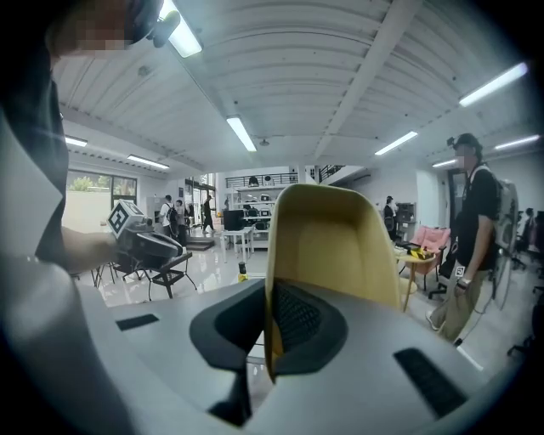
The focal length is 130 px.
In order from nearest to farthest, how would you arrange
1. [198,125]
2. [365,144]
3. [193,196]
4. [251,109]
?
[251,109], [198,125], [365,144], [193,196]

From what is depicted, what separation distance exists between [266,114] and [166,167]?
3039 mm

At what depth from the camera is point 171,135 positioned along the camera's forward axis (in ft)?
6.697

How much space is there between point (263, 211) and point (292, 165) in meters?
1.732

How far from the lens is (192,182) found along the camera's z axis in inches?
204.27

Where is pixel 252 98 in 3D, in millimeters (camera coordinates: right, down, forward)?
(-278, -1747, 1515)

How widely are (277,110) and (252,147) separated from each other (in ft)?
2.973

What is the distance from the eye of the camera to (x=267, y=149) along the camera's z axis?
11.194ft

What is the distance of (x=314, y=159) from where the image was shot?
373.0 centimetres

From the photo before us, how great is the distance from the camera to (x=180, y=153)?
2.680 metres

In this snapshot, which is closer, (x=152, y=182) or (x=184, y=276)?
(x=184, y=276)

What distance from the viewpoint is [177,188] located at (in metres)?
5.164

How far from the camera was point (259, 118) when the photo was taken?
2.022 meters

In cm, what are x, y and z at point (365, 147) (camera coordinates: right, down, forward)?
(265.8, -192.3, 287.7)

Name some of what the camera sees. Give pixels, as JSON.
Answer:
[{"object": "container", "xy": [337, 243]}]

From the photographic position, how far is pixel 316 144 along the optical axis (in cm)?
306.7

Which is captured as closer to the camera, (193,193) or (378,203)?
(378,203)

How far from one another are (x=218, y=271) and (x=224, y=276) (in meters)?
0.303
